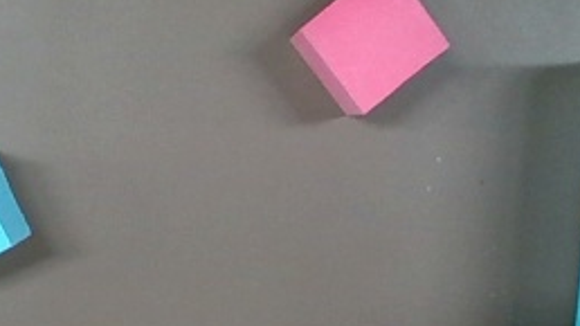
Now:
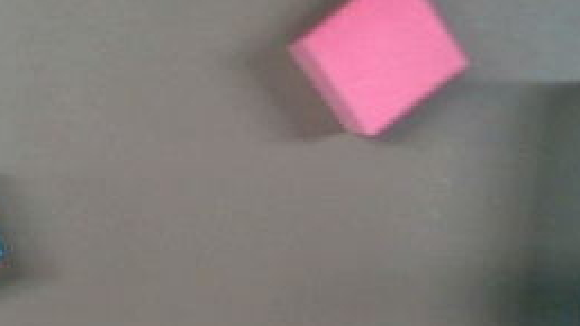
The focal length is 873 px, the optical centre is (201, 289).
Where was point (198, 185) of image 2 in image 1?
[210, 168]
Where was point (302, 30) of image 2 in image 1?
[301, 23]
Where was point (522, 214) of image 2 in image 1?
[511, 189]
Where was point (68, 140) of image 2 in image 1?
[91, 129]
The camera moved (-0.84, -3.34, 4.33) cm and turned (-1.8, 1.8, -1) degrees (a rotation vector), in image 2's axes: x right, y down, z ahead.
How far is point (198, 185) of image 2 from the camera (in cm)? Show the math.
Match in image 1: (210, 168)
Lens distortion: small
Corrected for the turn = (210, 168) rotated by (1.8, -1.8, 1) degrees = (185, 140)
Shift in y = 140 - 185 = -45 px
Pixels from centre = 140 - 289 = -149 px
Depth = (focal length · move down - pixels from centre · move ahead) / shift = (873 · (-3.34) - (-149) · 4.33) / (-45) = (-2915.82 - (-645.17)) / (-45) = -2270.65 / (-45) = 50.5 cm
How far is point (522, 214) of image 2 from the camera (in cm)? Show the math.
Match in image 1: (511, 189)
Lens distortion: small
Corrected for the turn = (511, 189) rotated by (1.8, -1.8, 1) degrees = (484, 167)
Shift in y = 167 - 214 = -47 px
Pixels from centre = 167 - 289 = -122 px
Depth = (focal length · move down - pixels from centre · move ahead) / shift = (873 · (-3.34) - (-122) · 4.33) / (-47) = (-2915.82 - (-528.26)) / (-47) = -2387.56 / (-47) = 50.8 cm
